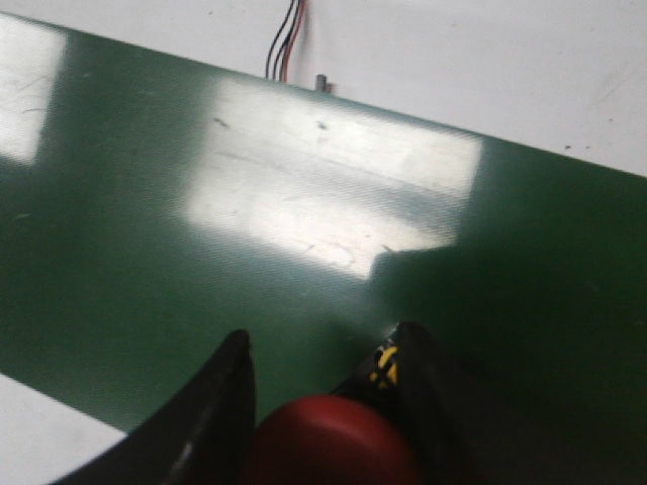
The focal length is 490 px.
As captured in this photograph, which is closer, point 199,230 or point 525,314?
point 525,314

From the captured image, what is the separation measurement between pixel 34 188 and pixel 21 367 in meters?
0.072

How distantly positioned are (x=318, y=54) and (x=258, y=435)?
20.6cm

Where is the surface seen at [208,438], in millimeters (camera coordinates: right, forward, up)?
(-17, 73, -30)

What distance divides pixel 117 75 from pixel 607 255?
190 millimetres

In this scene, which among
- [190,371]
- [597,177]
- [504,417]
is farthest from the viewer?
[190,371]

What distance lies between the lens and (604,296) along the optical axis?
6.25 inches

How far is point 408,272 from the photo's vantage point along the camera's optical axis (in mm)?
171

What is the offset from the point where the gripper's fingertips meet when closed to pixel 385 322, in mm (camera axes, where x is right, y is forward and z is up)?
(20, 55, 0)

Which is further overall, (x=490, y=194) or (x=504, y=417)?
(x=490, y=194)

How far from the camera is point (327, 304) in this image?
0.580ft

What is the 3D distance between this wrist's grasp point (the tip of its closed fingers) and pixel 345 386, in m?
0.006

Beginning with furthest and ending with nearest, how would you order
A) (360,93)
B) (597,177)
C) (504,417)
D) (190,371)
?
(360,93)
(190,371)
(597,177)
(504,417)

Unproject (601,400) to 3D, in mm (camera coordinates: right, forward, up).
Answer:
(86, 157, -53)

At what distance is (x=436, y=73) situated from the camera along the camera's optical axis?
243mm

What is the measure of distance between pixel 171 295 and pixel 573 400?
0.472ft

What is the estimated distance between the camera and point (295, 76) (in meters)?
0.257

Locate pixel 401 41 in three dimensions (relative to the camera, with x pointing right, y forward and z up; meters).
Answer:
(0.038, 0.249, 0.095)

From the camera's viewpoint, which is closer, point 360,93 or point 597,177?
point 597,177

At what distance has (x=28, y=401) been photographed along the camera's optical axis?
0.896 ft

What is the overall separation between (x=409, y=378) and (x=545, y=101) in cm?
18.0

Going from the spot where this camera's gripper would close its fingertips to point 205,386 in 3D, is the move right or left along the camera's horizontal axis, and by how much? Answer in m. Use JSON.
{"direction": "left", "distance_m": 0.022}

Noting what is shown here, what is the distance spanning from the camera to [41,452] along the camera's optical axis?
271 mm

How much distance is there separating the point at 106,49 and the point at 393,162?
0.409ft

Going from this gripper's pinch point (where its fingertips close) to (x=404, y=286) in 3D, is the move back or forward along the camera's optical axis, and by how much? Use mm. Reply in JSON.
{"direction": "forward", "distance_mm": 54}

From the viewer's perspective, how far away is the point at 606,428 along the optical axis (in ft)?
0.514

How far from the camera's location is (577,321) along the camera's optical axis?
160mm
